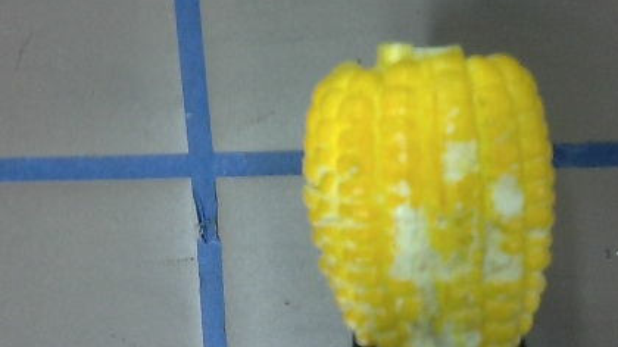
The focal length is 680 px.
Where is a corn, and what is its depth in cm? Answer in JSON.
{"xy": [430, 169], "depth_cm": 12.0}
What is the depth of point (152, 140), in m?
0.274
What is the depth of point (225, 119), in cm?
27.0
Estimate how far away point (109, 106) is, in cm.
27.4
